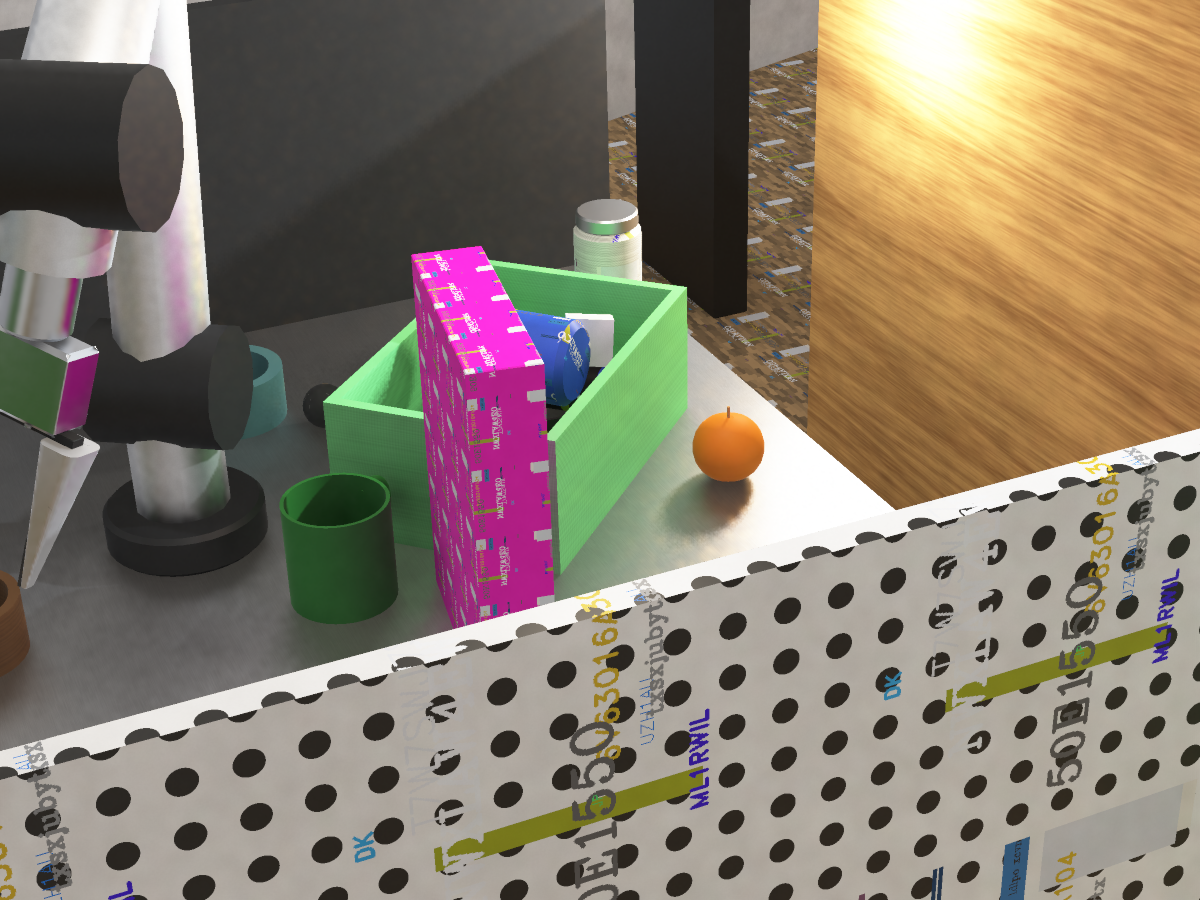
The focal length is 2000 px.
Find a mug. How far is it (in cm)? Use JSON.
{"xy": [340, 555], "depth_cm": 149.6}
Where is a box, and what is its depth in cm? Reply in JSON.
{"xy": [482, 440], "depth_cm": 129.6}
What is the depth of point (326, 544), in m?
1.491
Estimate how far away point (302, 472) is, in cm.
173.4
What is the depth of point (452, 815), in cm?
94.3
